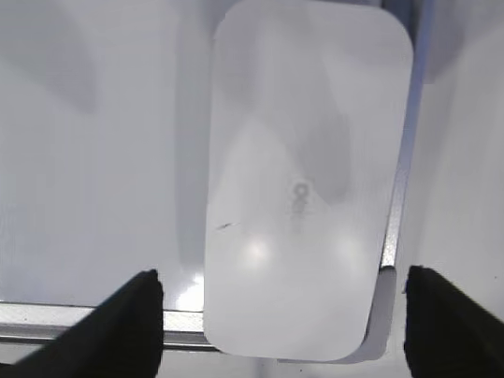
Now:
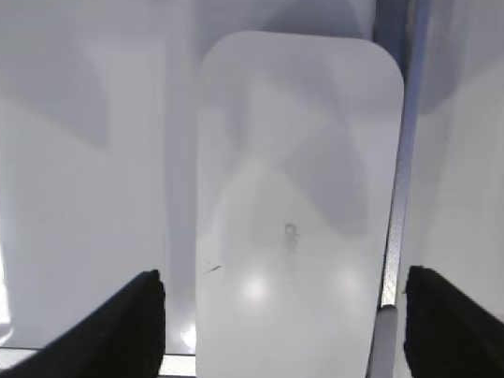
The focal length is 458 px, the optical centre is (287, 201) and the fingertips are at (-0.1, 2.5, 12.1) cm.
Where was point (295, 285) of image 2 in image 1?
[299, 247]
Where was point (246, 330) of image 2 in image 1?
[252, 288]
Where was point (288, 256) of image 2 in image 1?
[294, 218]
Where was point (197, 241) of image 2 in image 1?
[208, 198]
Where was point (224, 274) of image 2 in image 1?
[232, 233]
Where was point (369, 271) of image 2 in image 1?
[372, 235]
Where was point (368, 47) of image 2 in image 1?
[380, 15]
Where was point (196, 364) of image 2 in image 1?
[204, 320]
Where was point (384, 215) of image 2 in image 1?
[389, 181]
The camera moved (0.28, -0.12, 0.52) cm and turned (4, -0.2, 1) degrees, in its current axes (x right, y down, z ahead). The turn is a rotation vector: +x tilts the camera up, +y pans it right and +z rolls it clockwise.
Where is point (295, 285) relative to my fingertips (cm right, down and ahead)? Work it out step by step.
In image 1: (299, 247)
Lens distortion: small
With the camera's turn undone = (299, 247) rotated by (-4, 0.2, -1) degrees = (302, 279)
Disparity in x = 302 − 295 = 7 px, too small to triangulate
Estimated depth ≈ 14.8 cm
Right of the camera = (x − centre x) × depth ÷ focal length = (295 − 287) × 14.8 ÷ 458 = 0.3 cm
Down from the camera = (y − centre y) × depth ÷ focal length = (285 − 201) × 14.8 ÷ 458 = 2.7 cm
Offset = (right, down, depth) − fingertips = (0.3, 2.7, 14.8) − (-0.1, 2.5, 12.1) = (0.4, 0.2, 2.7) cm
Would the fingertips close on that exact spot? no
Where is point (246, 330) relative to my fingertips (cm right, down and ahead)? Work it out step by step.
In image 1: (252, 288)
Lens distortion: small
With the camera's turn undone = (252, 288) rotated by (-4, 0.2, -1) degrees = (255, 322)
Disparity in x = 255 − 246 = 9 px, too small to triangulate
Estimated depth ≈ 15.5 cm
Right of the camera = (x − centre x) × depth ÷ focal length = (246 − 287) × 15.5 ÷ 458 = -1.4 cm
Down from the camera = (y − centre y) × depth ÷ focal length = (330 − 201) × 15.5 ÷ 458 = 4.4 cm
Offset = (right, down, depth) − fingertips = (-1.4, 4.4, 15.5) − (-0.1, 2.5, 12.1) = (-1.3, 1.9, 3.4) cm
Would the fingertips close on that exact spot? no
